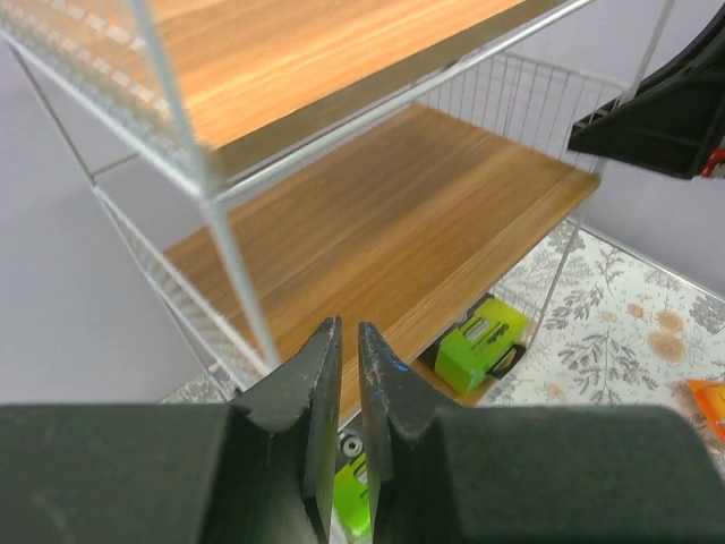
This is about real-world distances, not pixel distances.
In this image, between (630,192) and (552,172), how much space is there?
371mm

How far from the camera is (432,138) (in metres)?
0.38

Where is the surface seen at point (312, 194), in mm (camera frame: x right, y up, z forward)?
(-32, 64, 348)

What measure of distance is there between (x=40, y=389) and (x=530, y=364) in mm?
512

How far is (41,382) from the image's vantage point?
0.41m

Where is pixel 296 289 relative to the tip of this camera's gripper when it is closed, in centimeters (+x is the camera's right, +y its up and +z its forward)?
(-3.6, 0.9, 14.0)

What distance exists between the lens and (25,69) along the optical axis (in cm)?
28.0

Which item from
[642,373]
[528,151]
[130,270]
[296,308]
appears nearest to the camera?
[296,308]

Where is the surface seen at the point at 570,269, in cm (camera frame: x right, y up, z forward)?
(29.9, 1.0, 61.0)

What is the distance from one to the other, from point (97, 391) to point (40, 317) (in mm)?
118

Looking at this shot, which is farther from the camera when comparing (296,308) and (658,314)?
(658,314)

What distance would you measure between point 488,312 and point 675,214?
0.33m

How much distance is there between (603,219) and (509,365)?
1.115 feet

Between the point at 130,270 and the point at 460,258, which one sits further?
the point at 130,270

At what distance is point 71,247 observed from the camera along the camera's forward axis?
36.2cm

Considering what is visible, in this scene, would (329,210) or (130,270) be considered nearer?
(329,210)

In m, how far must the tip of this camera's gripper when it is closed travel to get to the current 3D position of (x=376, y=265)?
0.15

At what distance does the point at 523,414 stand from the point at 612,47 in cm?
67.3

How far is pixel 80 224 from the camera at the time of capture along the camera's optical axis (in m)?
0.36

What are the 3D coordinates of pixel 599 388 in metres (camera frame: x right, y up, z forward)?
(0.275, -0.125, 0.492)

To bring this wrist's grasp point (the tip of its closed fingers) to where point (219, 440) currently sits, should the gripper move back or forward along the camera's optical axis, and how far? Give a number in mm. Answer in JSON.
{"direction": "back", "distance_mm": 115}

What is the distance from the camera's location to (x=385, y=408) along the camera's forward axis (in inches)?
3.01

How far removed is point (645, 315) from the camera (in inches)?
21.74

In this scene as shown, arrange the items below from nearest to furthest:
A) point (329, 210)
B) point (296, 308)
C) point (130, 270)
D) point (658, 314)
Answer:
point (296, 308)
point (329, 210)
point (130, 270)
point (658, 314)

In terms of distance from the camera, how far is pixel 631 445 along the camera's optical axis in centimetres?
3.2

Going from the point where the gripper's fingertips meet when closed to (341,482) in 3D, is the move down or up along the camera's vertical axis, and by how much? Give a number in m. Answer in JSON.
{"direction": "down", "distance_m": 0.158}

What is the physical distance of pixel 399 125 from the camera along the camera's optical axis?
390 millimetres
